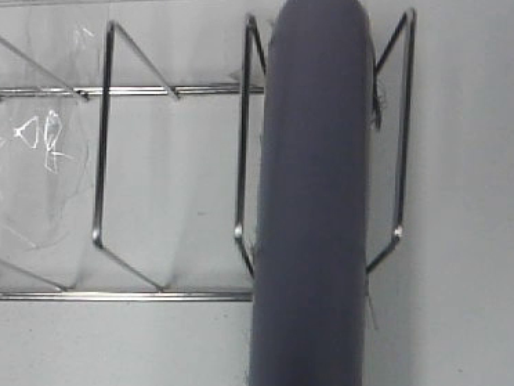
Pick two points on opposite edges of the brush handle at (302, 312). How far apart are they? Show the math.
True span: about 2.7 cm
Opposite edges: (253, 311), (363, 314)
Apparent span = sqrt((363 - 253)^2 + (314 - 311)^2) = 110 px
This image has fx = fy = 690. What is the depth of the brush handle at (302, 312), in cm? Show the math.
Depth = focal length * true span / apparent span = 690 * 2.7 / 110 = 16.9 cm
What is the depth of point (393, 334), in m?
0.26
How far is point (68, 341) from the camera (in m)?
0.28
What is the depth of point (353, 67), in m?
0.17
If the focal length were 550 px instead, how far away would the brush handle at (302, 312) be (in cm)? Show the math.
Depth = focal length * true span / apparent span = 550 * 2.7 / 110 = 13.5 cm
